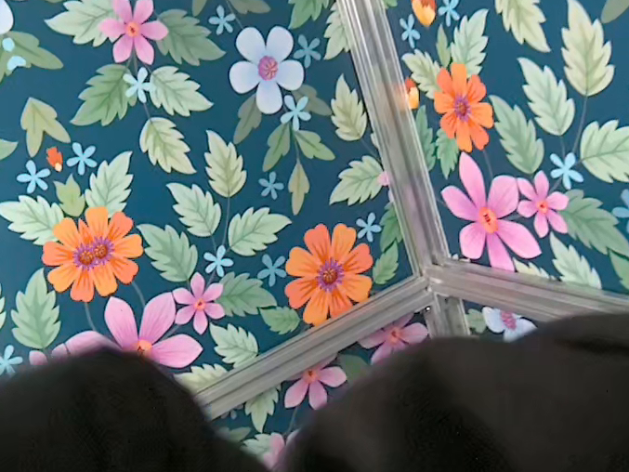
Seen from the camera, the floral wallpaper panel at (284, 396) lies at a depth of 77.5 cm.
